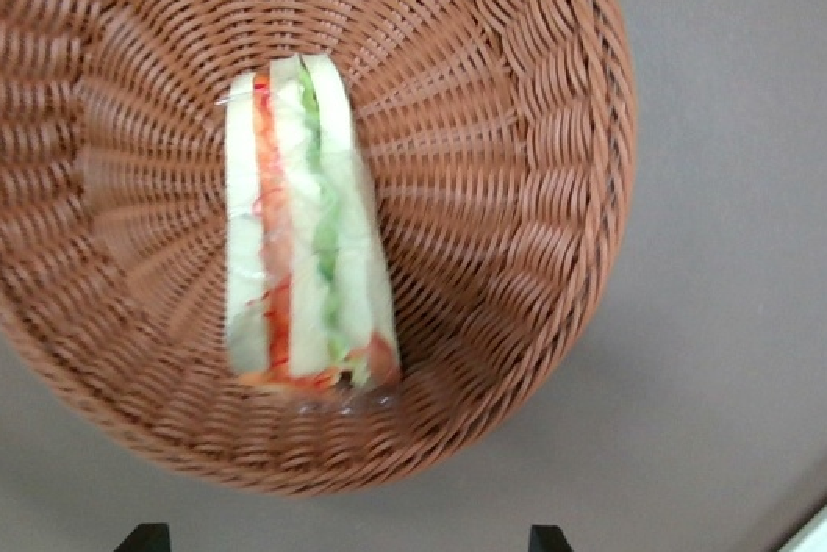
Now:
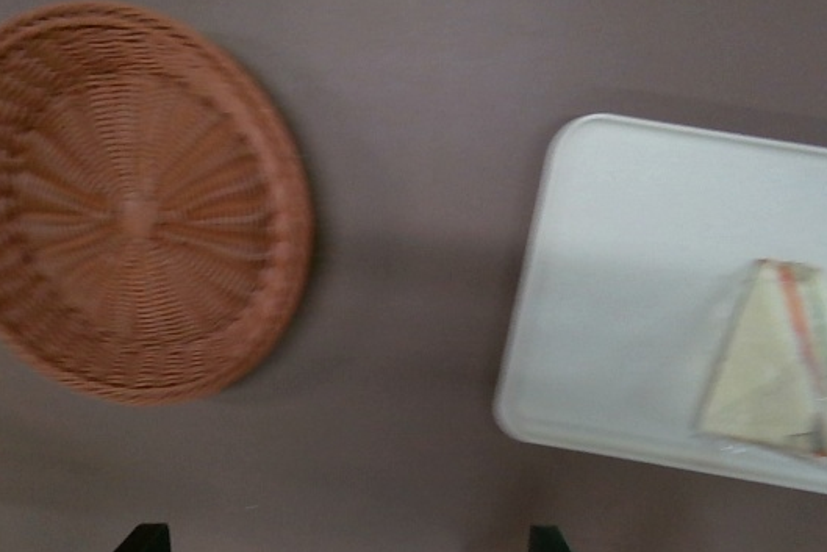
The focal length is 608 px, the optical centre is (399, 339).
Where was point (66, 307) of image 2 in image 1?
[94, 248]
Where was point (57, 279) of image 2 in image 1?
[99, 200]
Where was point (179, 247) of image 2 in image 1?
hidden
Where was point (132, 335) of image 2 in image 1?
[180, 336]
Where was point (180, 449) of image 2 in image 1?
[171, 513]
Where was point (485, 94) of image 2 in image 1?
out of view
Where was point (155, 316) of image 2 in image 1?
hidden
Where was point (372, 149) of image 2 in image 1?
[705, 235]
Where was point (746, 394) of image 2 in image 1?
out of view
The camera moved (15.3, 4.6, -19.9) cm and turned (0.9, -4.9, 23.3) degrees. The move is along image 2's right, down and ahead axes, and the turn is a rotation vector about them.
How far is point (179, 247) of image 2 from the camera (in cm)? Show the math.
Match in image 1: hidden, so can't triangulate
Depth ≈ 49.2 cm
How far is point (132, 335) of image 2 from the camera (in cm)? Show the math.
Match in image 1: (180, 336)
Lens distortion: small
Without the rotation = (180, 336) rotated by (-0.9, 4.9, -23.3) degrees = (254, 420)
Parallax in x = 254 - 132 = 122 px
Pixels from centre = 254 - 399 = -145 px
Depth = (focal length × move right - pixels from centre × move ahead) / parallax = (608 × 15.3 - (-145) × (-19.9)) / 122 = (9302.4 - 2885.5) / 122 = 6416.9 / 122 = 52.6 cm
